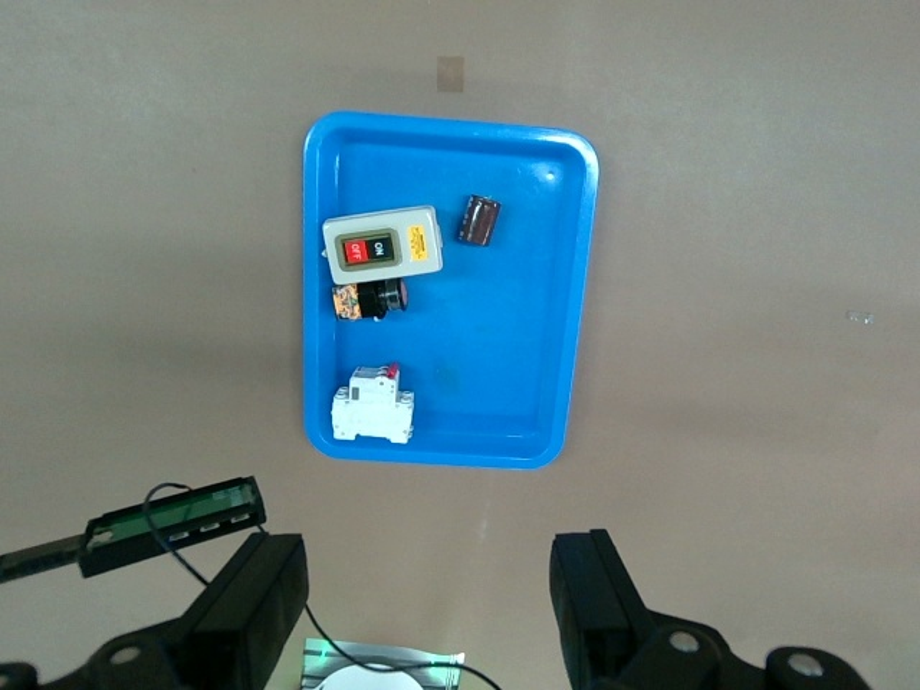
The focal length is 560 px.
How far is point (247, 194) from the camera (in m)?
0.52
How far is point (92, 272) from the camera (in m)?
0.54
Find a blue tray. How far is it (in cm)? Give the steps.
Pixel: (483, 341)
Endpoints: (429, 464), (454, 121)
Size in the image = √((454 − 429)² + (464 − 121)²) = 344 px
Physical size ≈ 33.0 cm
Distance = focal length × physical size / size in the image = 560 × 33.0 / 344 = 53.7 cm
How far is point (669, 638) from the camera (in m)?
0.10
